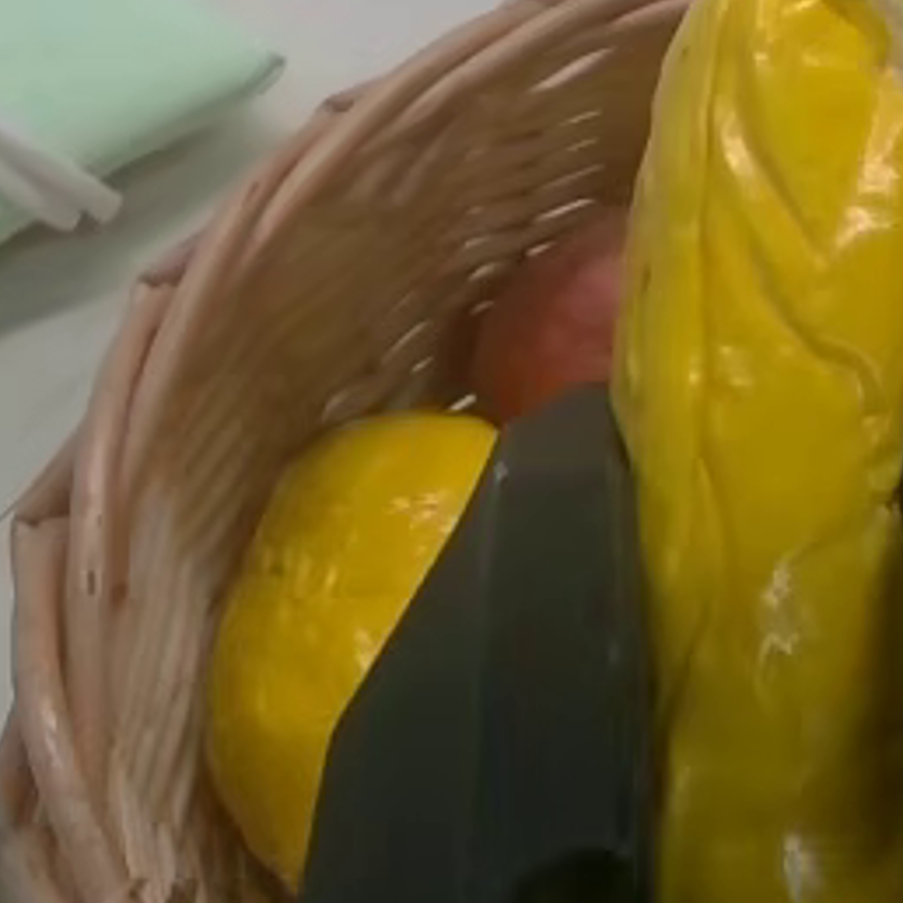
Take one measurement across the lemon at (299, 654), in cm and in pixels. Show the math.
Real size ~ 6.2 cm
Edge pixels: (229, 811), (408, 415)
Size in pixels = sqrt((408 - 229)**2 + (811 - 415)**2) = 435 px
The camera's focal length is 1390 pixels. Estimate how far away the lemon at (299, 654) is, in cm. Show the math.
Distance = focal length * real size / size in pixels = 1390 * 6.2 / 435 = 19.8 cm
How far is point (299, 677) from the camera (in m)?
0.183
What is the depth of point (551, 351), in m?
0.223
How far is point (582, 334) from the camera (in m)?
0.222
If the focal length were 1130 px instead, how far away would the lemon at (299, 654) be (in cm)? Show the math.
Distance = focal length * real size / size in pixels = 1130 * 6.2 / 435 = 16.1 cm
